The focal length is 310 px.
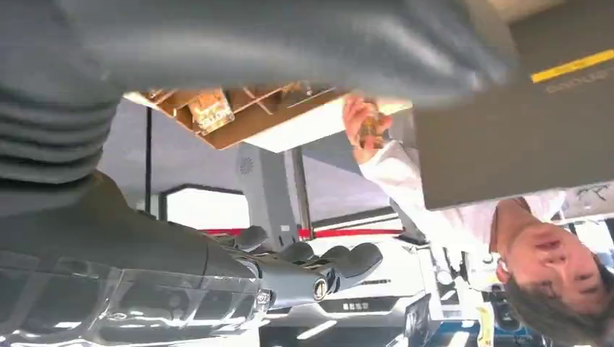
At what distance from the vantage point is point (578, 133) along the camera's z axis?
0.326 meters

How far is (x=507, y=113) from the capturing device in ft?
1.241

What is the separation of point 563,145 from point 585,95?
0.063m

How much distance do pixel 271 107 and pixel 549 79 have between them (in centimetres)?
32.8

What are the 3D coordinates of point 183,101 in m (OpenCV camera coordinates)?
(-0.129, -0.077, 0.325)

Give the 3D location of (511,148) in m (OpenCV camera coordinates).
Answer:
(0.237, -0.031, 0.361)

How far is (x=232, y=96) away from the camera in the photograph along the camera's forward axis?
0.313 meters

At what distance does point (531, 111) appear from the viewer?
363 millimetres

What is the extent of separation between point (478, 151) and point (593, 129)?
10.7 cm

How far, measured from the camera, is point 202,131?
0.337m

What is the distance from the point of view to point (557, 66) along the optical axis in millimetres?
366

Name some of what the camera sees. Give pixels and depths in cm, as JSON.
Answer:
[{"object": "box", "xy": [245, 129], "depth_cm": 33.6}, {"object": "card", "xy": [210, 108], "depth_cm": 32.1}]

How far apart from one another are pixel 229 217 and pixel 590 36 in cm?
294.5

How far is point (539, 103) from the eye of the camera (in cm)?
36.1

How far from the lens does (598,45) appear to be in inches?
13.78
